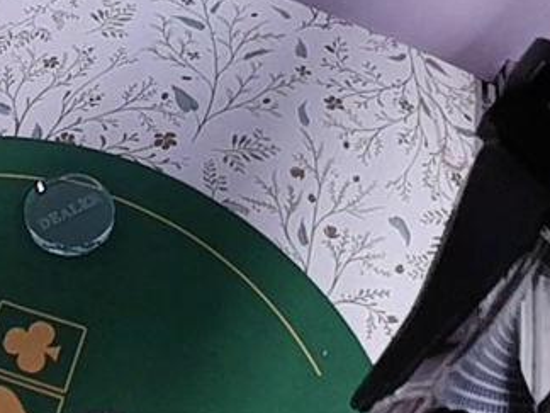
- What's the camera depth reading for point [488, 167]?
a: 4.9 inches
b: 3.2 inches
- a
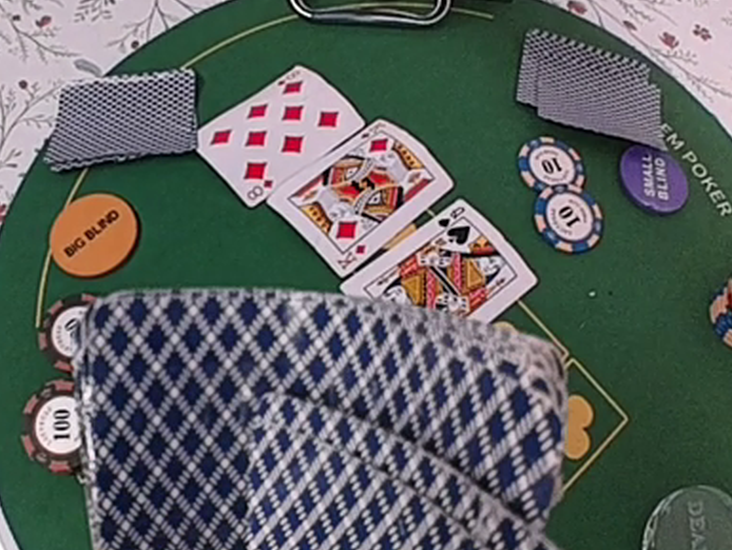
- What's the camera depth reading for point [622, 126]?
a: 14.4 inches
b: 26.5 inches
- a
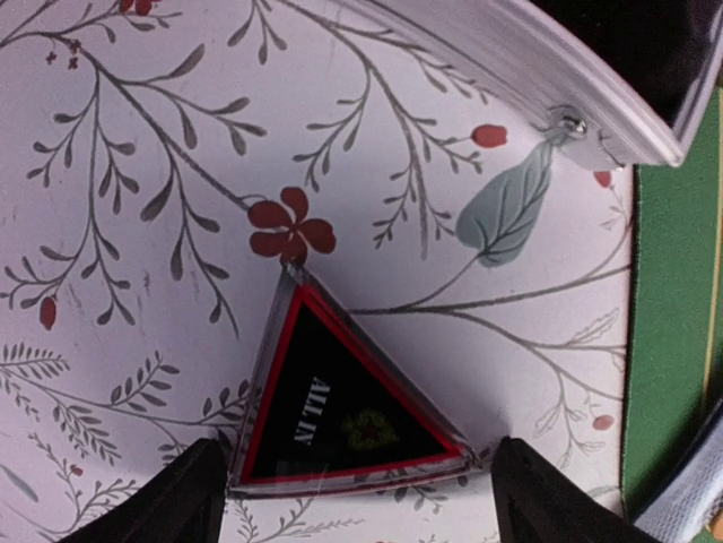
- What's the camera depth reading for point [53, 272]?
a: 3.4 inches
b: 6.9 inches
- a
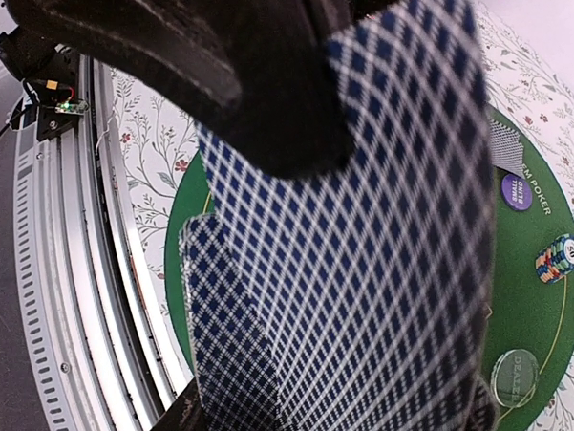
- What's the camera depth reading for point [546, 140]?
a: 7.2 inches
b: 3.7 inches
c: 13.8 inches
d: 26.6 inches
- c
